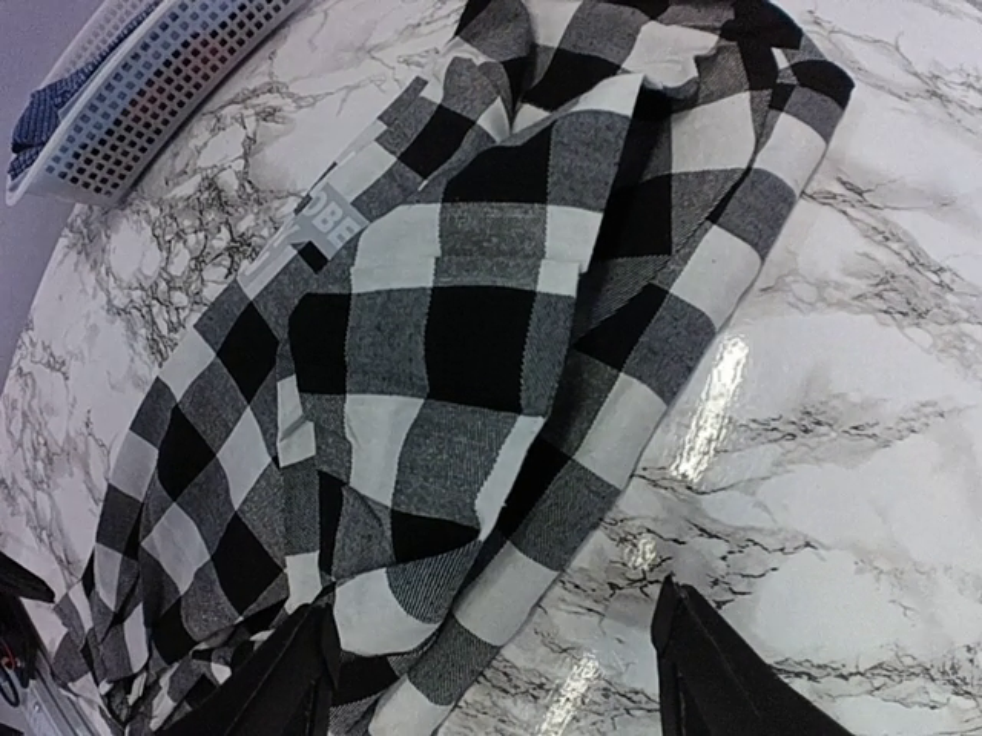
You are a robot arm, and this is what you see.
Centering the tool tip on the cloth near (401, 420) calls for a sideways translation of 2.8 centimeters left.
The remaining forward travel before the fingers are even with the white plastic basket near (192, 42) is 34.1 centimeters.
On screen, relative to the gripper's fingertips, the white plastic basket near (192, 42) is higher.
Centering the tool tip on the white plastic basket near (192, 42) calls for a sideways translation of 22.5 centimeters left.
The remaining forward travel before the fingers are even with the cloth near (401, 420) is 9.5 centimeters.
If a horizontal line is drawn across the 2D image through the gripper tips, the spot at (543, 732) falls below it.
